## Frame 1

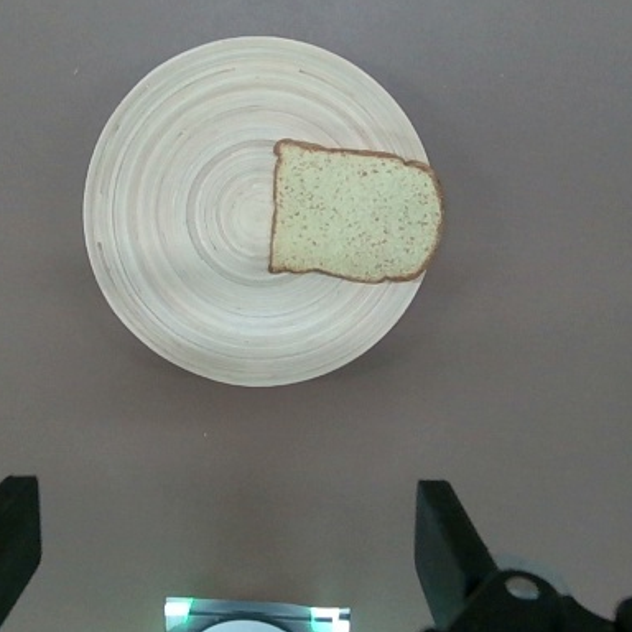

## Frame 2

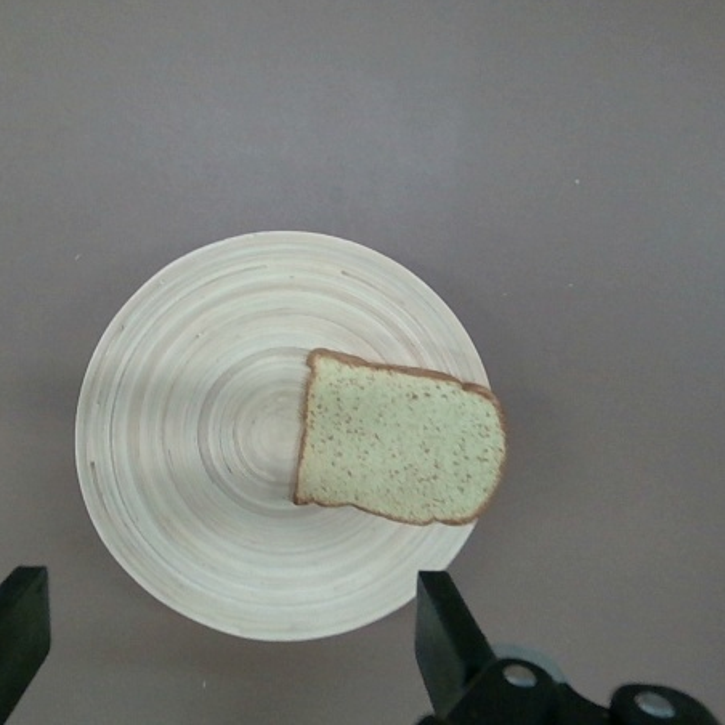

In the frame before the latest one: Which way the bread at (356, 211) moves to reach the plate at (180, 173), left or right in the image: left.
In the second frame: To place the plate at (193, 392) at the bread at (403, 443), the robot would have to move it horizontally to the right in the image.
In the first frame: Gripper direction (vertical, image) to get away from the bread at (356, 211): down.
